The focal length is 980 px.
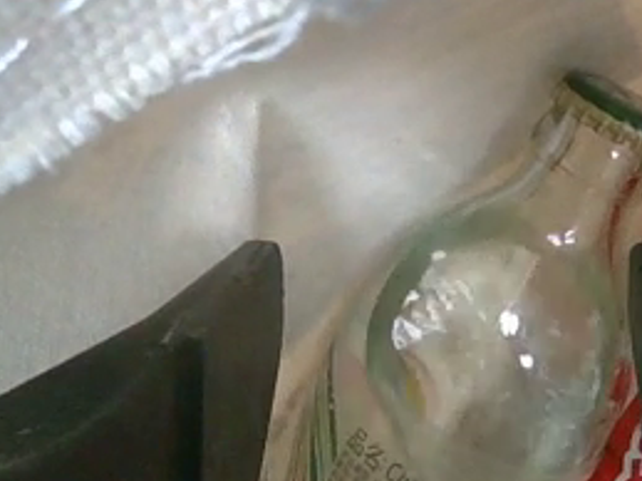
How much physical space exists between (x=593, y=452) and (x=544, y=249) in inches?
2.00

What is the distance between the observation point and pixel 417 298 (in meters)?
0.20

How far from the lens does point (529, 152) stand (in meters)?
0.19

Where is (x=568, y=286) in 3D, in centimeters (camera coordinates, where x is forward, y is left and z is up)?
(19.4, -5.0, -0.9)

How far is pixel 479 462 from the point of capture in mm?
203

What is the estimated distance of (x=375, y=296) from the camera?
0.673 feet

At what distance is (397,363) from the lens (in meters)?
0.20

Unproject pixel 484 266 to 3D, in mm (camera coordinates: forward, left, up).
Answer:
(195, -33, -5)

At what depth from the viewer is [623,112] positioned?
180 mm

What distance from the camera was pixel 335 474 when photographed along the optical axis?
214 millimetres

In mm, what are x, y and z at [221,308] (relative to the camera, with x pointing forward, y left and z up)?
(117, 11, -8)

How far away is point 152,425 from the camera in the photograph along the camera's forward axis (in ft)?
0.30

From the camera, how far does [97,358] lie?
0.340 ft
